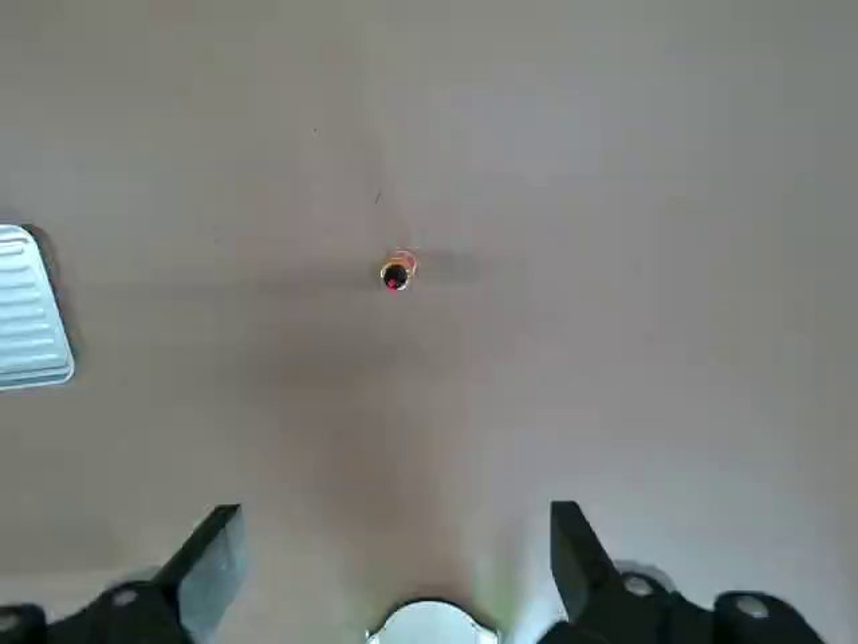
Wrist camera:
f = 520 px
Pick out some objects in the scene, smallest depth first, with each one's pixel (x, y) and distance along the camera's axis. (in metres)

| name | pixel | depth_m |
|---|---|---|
| small orange battery | [398, 270] | 0.530 |
| white plastic tray | [35, 350] | 0.650 |

